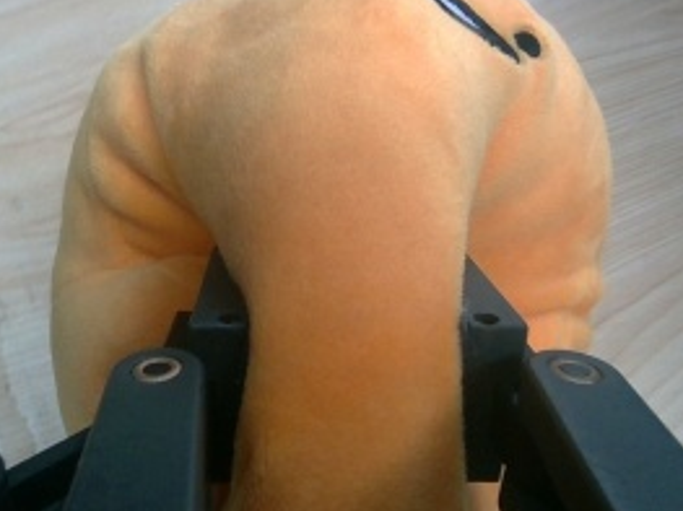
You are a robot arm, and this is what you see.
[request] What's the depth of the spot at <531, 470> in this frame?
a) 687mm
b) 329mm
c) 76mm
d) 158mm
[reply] c
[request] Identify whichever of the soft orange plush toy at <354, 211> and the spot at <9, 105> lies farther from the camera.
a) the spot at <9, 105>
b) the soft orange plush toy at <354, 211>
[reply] a
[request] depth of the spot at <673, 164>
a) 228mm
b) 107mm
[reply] a
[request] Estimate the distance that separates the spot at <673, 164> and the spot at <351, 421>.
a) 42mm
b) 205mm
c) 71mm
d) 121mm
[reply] b
